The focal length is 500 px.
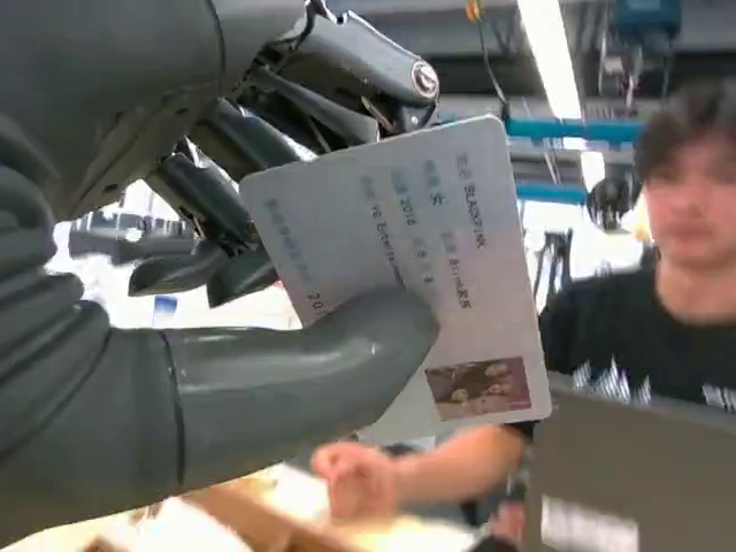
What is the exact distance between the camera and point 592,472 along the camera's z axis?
314mm

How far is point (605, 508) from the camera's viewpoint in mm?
313

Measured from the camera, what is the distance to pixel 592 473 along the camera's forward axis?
31.4 centimetres

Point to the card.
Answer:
(409, 270)

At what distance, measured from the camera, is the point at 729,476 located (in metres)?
0.27
